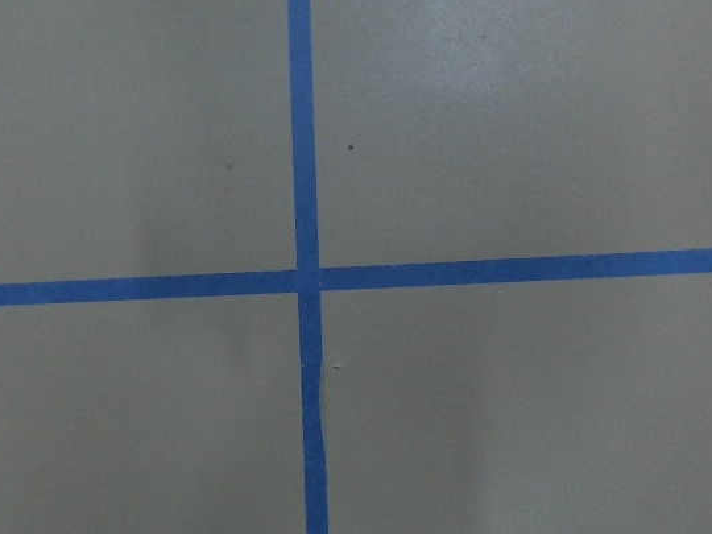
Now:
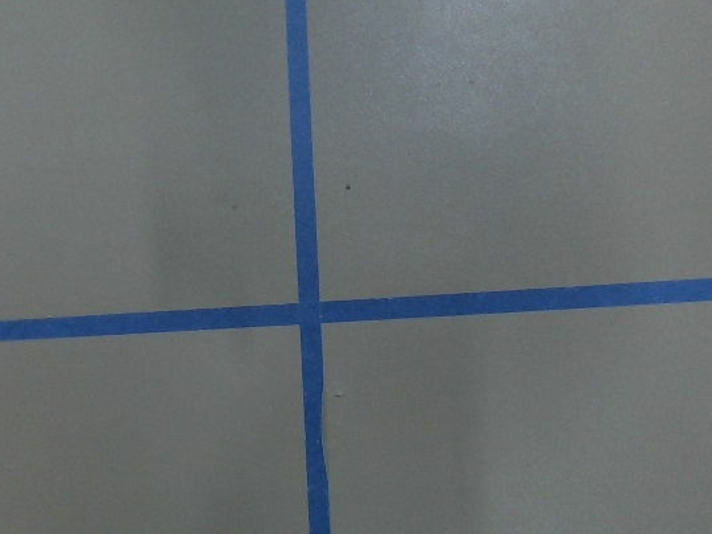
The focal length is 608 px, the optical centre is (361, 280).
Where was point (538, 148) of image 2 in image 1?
[553, 108]
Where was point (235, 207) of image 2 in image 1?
[230, 167]
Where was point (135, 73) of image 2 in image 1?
[124, 22]
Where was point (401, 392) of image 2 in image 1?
[404, 364]
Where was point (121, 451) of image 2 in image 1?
[108, 424]
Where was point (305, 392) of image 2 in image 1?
[302, 363]
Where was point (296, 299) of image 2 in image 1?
[294, 266]
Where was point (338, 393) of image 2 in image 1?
[337, 365]
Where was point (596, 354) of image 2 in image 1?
[610, 326]
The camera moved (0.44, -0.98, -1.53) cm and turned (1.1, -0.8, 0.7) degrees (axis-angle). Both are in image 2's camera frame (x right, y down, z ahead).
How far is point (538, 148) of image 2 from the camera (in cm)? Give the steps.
Same point in image 1: (553, 108)
Lens distortion: small
Corrected for the turn = (553, 108) rotated by (-1.1, 0.8, -0.7) degrees = (559, 117)
Shift in y = 117 - 148 = -31 px
Pixels from centre = 117 - 280 = -163 px
Depth = (focal length · move down - pixels from centre · move ahead) / shift = (608 · (-0.98) - (-163) · (-1.53)) / (-31) = (-595.84 - 249.39) / (-31) = -845.23 / (-31) = 27.3 cm
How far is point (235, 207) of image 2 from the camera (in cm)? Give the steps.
Same point in image 1: (230, 167)
Lens distortion: small
Corrected for the turn = (230, 167) rotated by (-1.1, 0.8, -0.7) degrees = (238, 181)
Shift in y = 181 - 207 = -26 px
Pixels from centre = 181 - 280 = -99 px
Depth = (focal length · move down - pixels from centre · move ahead) / shift = (608 · (-0.98) - (-99) · (-1.53)) / (-26) = (-595.84 - 151.47) / (-26) = -747.31 / (-26) = 28.7 cm
